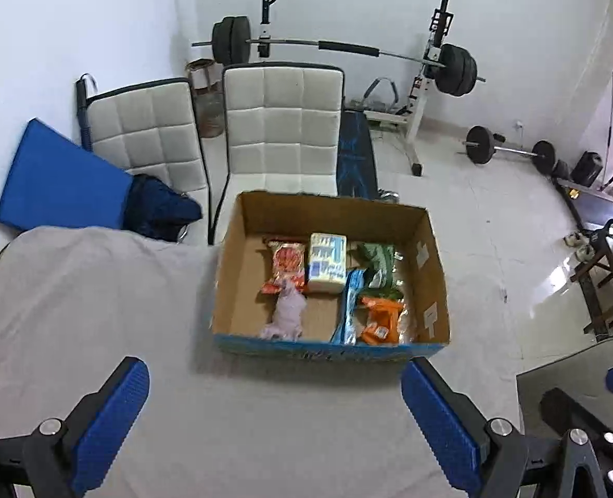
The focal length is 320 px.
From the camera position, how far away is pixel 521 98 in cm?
182.1

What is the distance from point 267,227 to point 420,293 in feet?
0.966

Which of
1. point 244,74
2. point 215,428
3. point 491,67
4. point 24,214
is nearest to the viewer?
point 215,428

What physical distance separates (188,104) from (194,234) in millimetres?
410

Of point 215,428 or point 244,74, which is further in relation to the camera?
point 244,74

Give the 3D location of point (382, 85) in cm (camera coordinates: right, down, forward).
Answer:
(51.8, -107.1, 186.2)

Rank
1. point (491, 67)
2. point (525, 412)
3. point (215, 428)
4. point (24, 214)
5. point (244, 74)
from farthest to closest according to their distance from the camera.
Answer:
point (491, 67) → point (244, 74) → point (525, 412) → point (24, 214) → point (215, 428)

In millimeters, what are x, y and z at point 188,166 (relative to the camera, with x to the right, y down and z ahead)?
(-390, -283, 1000)

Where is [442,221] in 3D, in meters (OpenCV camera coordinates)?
(0.747, -0.153, 1.647)

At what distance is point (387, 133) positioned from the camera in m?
2.093

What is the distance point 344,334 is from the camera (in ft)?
1.535

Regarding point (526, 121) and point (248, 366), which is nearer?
point (248, 366)

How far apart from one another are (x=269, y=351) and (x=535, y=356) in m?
1.499

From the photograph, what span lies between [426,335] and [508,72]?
2249mm

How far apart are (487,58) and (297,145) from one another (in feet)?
5.585

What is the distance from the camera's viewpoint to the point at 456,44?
5.258ft

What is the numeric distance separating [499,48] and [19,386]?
2726 mm

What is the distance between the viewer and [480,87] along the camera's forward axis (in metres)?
1.835

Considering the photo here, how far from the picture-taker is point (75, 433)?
57mm

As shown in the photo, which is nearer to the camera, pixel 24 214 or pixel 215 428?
pixel 215 428

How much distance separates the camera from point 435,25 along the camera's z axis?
4.394ft

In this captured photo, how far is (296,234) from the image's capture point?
0.592m

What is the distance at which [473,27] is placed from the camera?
1473 millimetres
